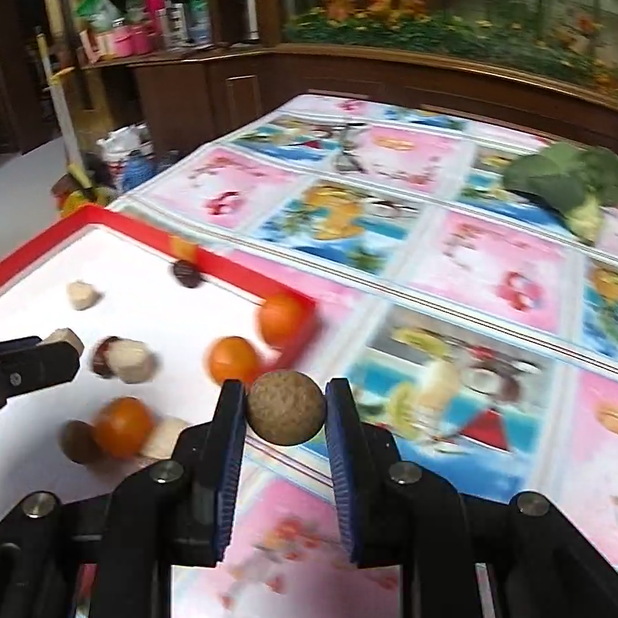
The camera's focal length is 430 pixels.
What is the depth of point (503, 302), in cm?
27.2
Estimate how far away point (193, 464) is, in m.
0.081
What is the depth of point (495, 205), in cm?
37.0
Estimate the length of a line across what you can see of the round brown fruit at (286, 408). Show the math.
Actual size ≈ 2.2 cm
Edge pixels: (286, 370), (286, 446)
Size in pixels = 446 - 370 = 76 px
